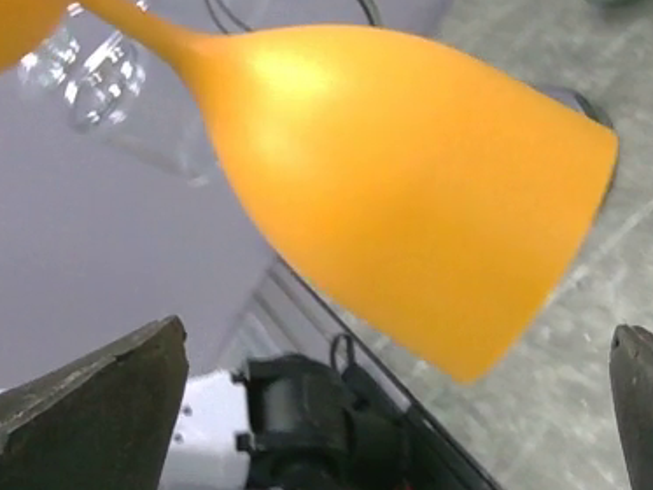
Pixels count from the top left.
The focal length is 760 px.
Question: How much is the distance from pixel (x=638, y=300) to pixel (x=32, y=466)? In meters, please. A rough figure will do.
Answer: 0.45

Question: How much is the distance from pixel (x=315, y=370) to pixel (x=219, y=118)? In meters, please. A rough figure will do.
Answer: 0.34

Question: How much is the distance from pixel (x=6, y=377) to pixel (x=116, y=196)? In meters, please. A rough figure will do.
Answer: 0.20

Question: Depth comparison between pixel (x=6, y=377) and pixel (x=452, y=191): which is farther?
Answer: pixel (x=6, y=377)

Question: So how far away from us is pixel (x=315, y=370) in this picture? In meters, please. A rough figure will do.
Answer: 0.53

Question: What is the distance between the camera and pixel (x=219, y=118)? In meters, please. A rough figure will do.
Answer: 0.21

